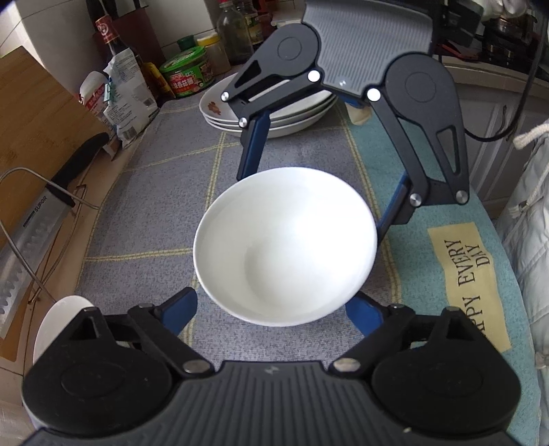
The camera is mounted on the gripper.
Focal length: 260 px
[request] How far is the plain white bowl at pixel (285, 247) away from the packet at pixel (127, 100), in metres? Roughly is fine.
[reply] ~0.41 m
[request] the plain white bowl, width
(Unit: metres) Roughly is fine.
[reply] ~0.10 m
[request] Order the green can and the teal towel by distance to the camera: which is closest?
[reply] the teal towel
